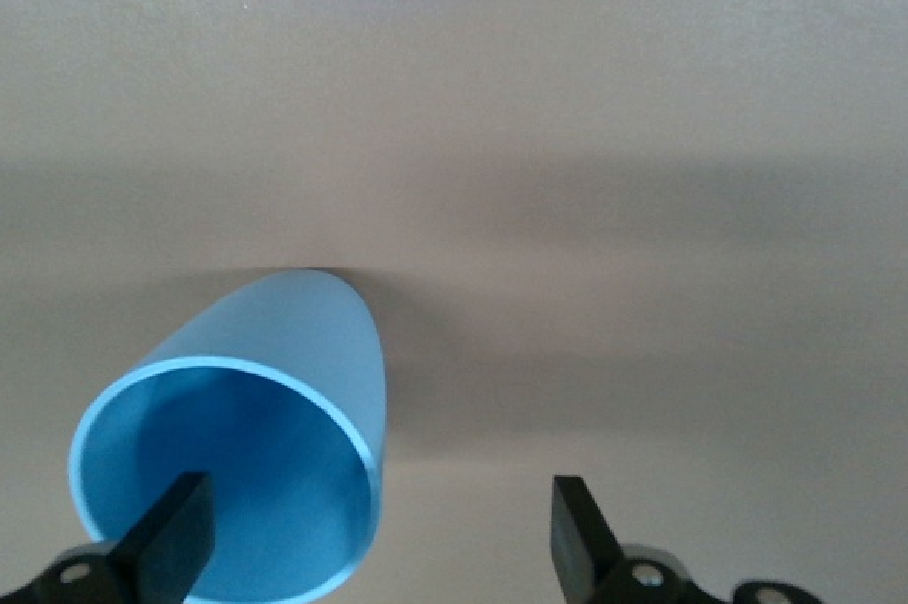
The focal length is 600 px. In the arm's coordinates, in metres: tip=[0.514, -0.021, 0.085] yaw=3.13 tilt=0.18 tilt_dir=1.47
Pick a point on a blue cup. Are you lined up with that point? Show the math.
Blue cup: at (261, 396)
Where the gripper would land: (388, 491)
Gap right in the picture ≈ -0.055 m
Gap up in the picture ≈ -0.009 m, ignoring height (the point only appears above the landing spot because of the viewpoint)
Picture right, in the arm's axes = (cos(yaw), sin(yaw)) = (cos(3.13), sin(3.13)) = (-1.000, 0.012)
Picture up, in the arm's axes = (-sin(yaw), cos(yaw)) = (-0.012, -1.000)
Move = gap right × picture right + gap up × picture up = -0.055 × (-1.000, 0.012) + (-0.009) × (-0.012, -1.000) = (0.055, 0.008) m
Goal = tip + move = (0.514, -0.021) + (0.055, 0.008) = (0.569, -0.013) m
Length of the move = √(0.055² + 0.008²) = 0.056 m
Lined up (within 0.02 m)? 0.056 ≥ 0.02, so no
